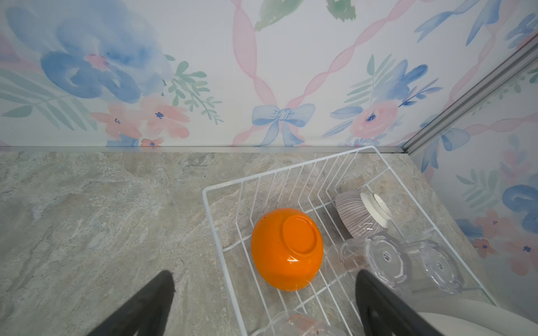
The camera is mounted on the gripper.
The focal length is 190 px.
Input: Report the distance the upturned orange bowl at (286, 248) lies ahead of the fingertips along the gripper's heading. I need it in cm. Just the number.
Output: 12.7
Input: lateral offset of the upturned orange bowl from the gripper fingers, in cm? Just the number. Count right as positive.
Output: 3.2
